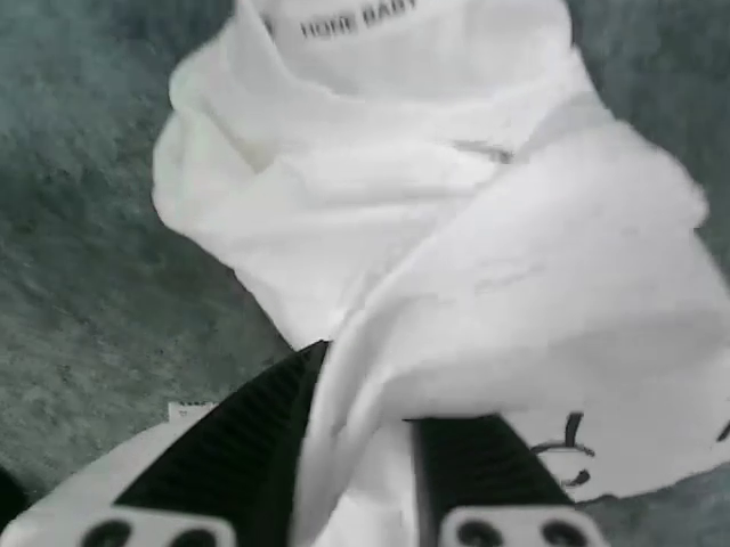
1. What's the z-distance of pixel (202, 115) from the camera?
Estimated at 13.7 centimeters.
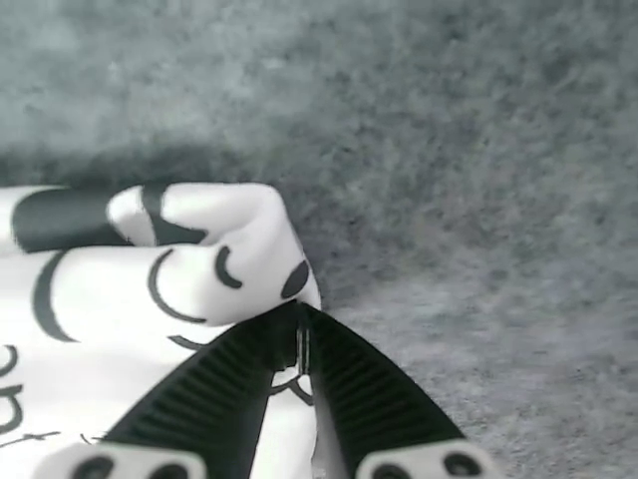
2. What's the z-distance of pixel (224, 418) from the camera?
Estimated at 8.7 centimeters.
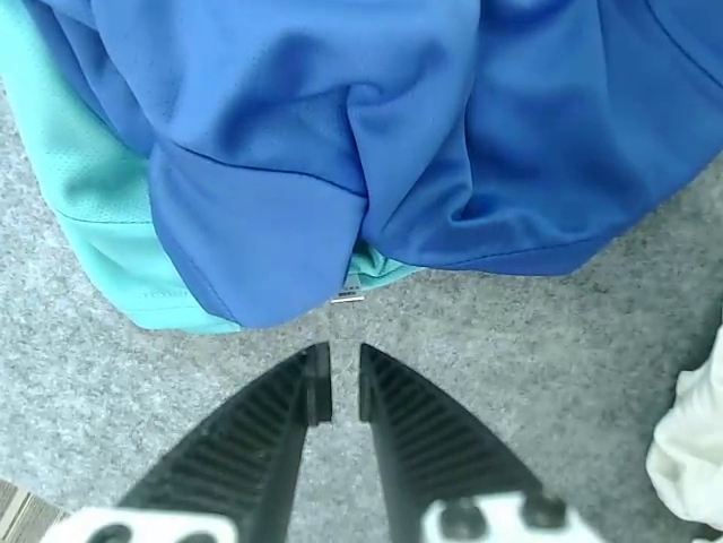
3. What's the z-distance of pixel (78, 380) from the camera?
Estimated at 24.0 centimeters.
